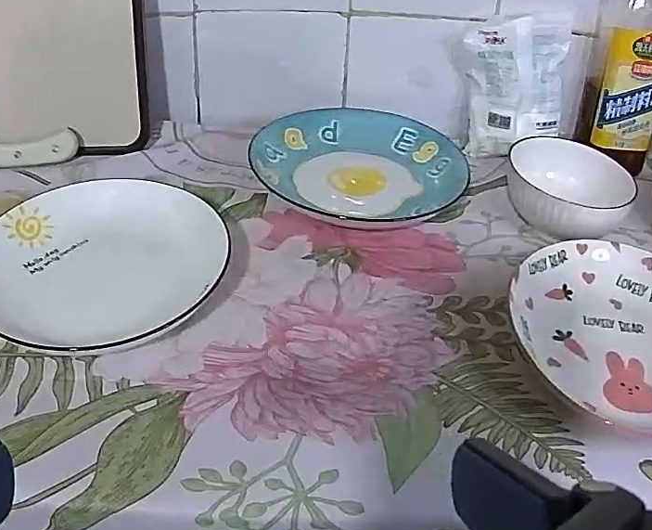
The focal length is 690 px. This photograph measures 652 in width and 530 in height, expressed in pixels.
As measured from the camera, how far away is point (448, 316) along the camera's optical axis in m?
0.50

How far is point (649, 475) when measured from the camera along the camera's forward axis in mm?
395

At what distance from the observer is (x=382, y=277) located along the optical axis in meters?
0.53

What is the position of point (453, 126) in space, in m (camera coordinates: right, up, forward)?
(0.139, 0.147, 0.726)

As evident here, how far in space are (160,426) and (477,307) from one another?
24.7cm

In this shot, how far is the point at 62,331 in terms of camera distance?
0.46 meters

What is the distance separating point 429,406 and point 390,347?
56 millimetres

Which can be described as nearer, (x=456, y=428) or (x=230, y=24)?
(x=456, y=428)

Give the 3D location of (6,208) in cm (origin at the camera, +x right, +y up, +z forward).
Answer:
(-28.6, 5.3, 57.7)

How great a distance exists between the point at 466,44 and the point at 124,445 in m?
0.48

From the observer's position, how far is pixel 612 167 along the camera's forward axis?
59.0 cm

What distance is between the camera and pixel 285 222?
1.914 feet

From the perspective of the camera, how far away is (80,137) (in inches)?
25.30

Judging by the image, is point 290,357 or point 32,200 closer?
point 290,357

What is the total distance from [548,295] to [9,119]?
0.53 m

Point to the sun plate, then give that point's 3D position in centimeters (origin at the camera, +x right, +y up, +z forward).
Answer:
[97, 265], at (-17.8, 0.0, 52.2)

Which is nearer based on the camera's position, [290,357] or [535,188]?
[290,357]

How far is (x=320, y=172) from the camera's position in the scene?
63.9 centimetres
